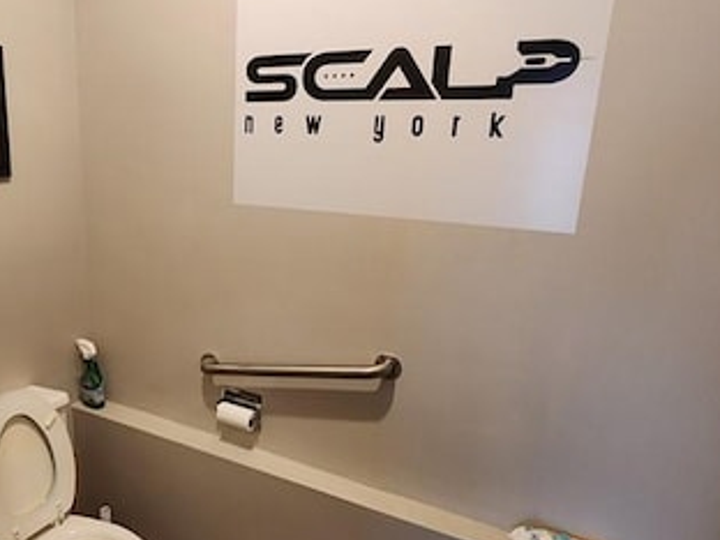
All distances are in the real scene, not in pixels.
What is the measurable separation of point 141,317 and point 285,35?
1.00 m

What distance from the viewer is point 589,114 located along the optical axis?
4.59ft

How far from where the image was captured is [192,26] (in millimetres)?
1677

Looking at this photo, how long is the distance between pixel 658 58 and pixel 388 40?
1.81 ft

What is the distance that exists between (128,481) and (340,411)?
859 millimetres

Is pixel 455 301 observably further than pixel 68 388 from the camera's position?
No

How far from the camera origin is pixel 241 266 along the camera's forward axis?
1744mm

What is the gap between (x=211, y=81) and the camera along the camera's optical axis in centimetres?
168

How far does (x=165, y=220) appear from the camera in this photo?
1.82 metres

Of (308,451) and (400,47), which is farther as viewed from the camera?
(308,451)

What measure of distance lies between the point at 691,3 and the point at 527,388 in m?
0.84

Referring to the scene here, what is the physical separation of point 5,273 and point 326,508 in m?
1.21

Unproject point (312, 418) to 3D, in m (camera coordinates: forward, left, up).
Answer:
(1.75, 0.15, -0.45)

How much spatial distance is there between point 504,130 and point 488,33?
213 mm

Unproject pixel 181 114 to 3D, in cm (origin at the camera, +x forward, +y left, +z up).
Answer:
(174, 54, 46)

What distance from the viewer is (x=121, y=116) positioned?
182 centimetres

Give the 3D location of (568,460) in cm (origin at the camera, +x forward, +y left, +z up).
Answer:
(152, -47, -46)

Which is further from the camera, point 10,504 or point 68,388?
point 68,388

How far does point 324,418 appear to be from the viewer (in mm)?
1735

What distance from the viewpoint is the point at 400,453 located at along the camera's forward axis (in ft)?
5.49

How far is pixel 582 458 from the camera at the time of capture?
4.95 feet
